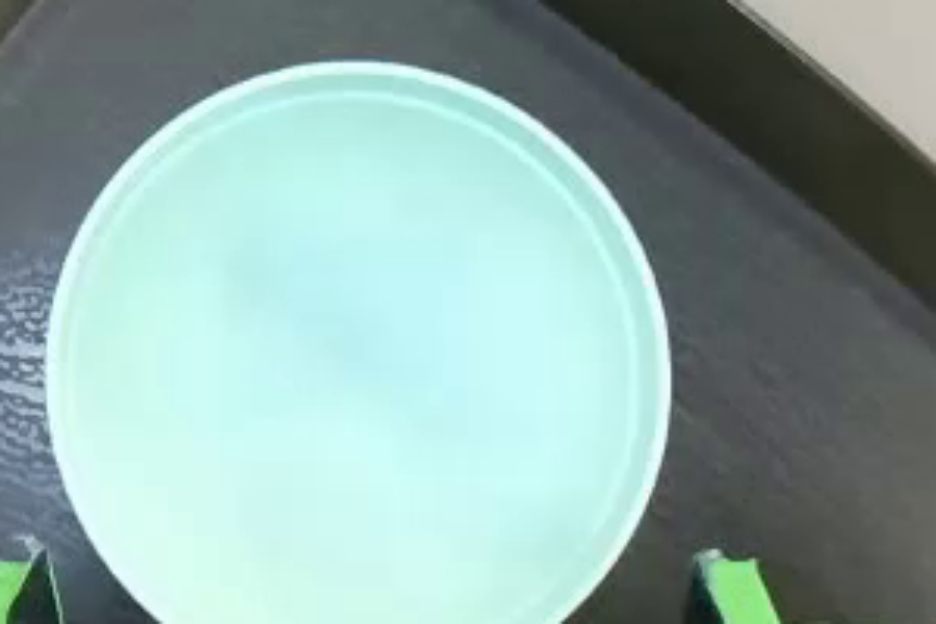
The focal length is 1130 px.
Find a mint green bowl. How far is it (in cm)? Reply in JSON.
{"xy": [360, 344], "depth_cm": 22.3}
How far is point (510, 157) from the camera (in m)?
0.205
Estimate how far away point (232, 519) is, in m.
0.209
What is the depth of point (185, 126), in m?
0.200
